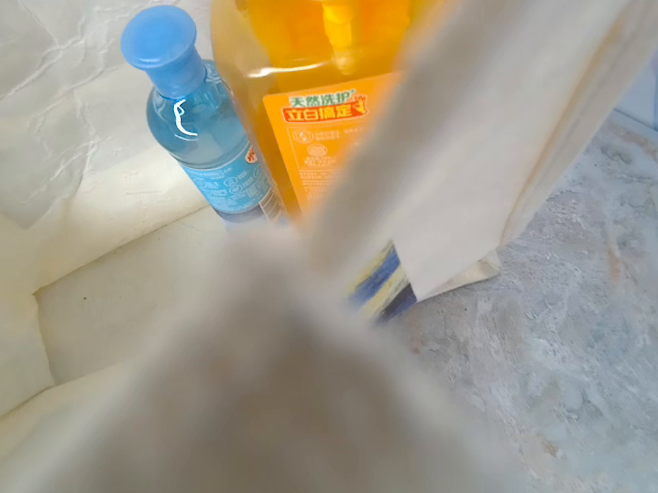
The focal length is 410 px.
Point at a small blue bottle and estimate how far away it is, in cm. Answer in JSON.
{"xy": [194, 123], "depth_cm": 19.4}
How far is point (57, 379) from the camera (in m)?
0.284
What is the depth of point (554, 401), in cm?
25.2
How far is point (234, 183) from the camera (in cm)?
23.2
